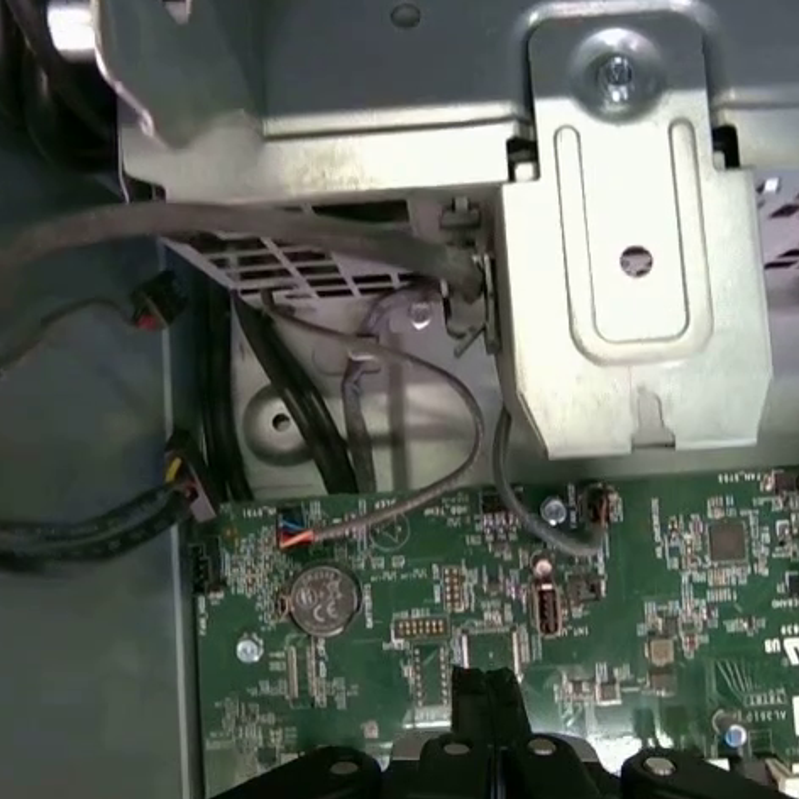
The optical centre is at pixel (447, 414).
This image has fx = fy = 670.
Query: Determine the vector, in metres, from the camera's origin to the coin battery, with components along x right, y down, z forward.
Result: -0.037, 0.054, 0.197
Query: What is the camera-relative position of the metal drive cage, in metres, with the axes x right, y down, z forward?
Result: 0.035, -0.030, 0.126
